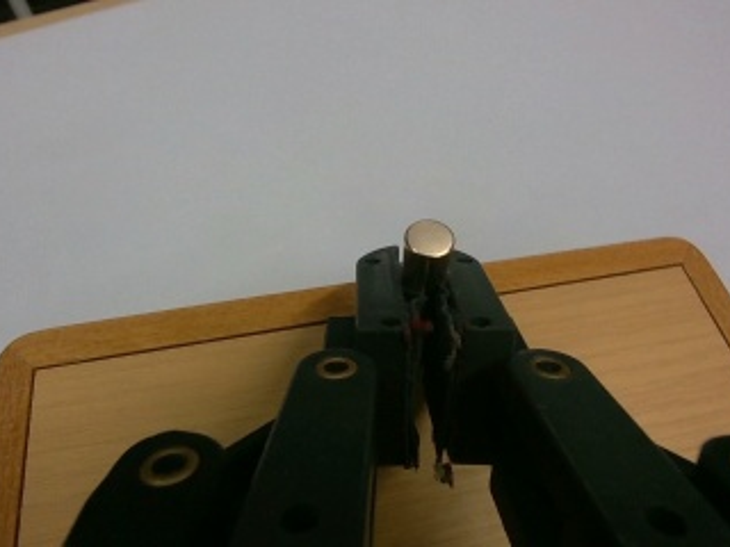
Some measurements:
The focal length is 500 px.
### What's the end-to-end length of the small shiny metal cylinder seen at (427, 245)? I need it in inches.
0.5 inches

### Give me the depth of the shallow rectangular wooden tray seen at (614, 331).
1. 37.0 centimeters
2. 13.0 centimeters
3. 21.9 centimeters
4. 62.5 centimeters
2

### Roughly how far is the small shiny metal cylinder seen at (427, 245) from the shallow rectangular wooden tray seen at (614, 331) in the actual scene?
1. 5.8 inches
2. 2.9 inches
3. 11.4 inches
2

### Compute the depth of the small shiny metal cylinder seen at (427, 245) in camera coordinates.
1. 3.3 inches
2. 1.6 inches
1

